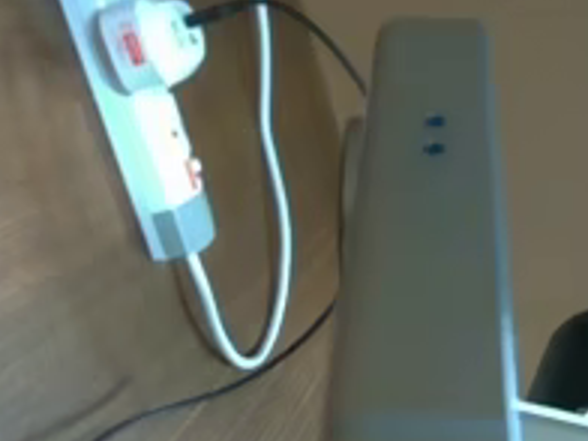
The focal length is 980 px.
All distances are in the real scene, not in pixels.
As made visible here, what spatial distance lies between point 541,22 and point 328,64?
0.212 m

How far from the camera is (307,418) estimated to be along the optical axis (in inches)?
30.38

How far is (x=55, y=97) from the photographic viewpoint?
0.554 metres

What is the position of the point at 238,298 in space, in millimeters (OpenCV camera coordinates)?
(-37, 57, 703)

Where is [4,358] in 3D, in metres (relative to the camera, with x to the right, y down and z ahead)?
(-0.131, 0.065, 0.465)

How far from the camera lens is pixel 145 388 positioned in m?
0.566

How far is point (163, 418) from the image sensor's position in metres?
0.575

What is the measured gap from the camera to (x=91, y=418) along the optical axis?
51.2cm

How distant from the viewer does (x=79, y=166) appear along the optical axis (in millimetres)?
559

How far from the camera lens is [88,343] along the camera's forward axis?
0.528m

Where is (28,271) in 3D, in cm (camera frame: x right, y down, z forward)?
(-12.7, 2.7, 49.6)

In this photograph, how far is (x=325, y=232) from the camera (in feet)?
2.944

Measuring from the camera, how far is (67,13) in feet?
1.894
